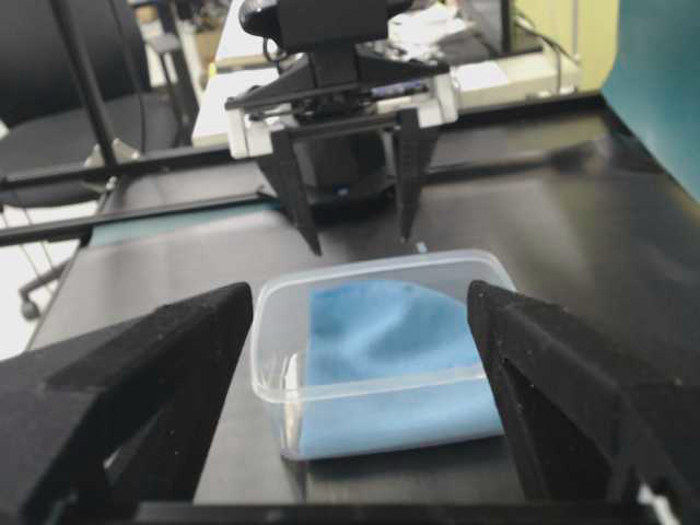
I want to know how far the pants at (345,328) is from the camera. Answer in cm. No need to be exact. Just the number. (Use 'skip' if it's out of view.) skip
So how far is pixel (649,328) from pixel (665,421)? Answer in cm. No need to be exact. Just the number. 53
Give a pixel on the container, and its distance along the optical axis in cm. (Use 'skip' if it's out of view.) (275,362), 52 cm
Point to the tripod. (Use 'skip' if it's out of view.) skip
